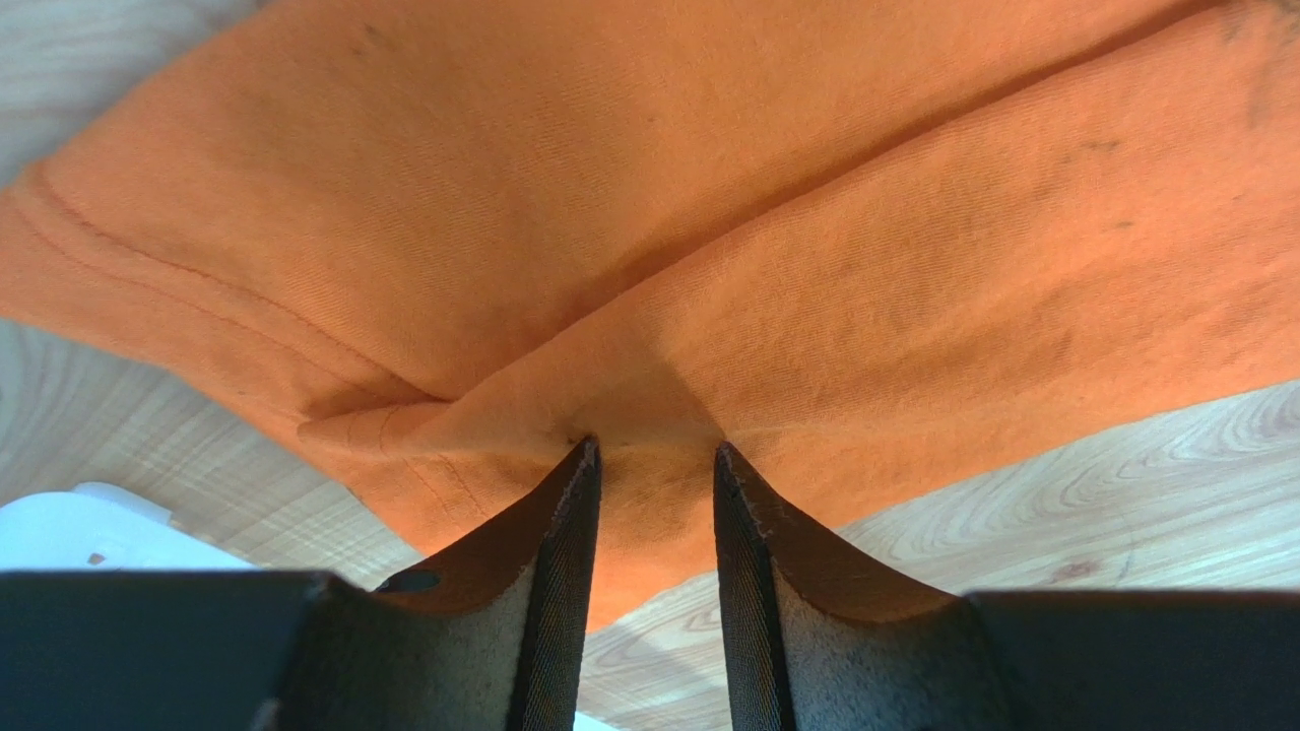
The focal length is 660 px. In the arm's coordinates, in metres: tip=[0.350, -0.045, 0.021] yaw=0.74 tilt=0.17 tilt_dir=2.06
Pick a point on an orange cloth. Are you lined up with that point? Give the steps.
Orange cloth: at (878, 235)
Where the gripper would land: (655, 443)
Error right in the picture ≈ 0.041 m
Error up in the picture ≈ 0.052 m
Picture right, in the arm's axes = (cos(yaw), sin(yaw)) = (cos(0.74), sin(0.74)) = (0.738, 0.674)
Picture up, in the arm's axes = (-sin(yaw), cos(yaw)) = (-0.674, 0.738)
Move = error right × picture right + error up × picture up = 0.041 × (0.738, 0.674) + 0.052 × (-0.674, 0.738) = (-0.005, 0.066) m
New position = tip + move = (0.350, -0.045) + (-0.005, 0.066) = (0.345, 0.021) m
Distance to move = √((-0.005)² + 0.066²) = 0.066 m
Lined up (within 0.02 m)? 0.066 ≥ 0.02, so no
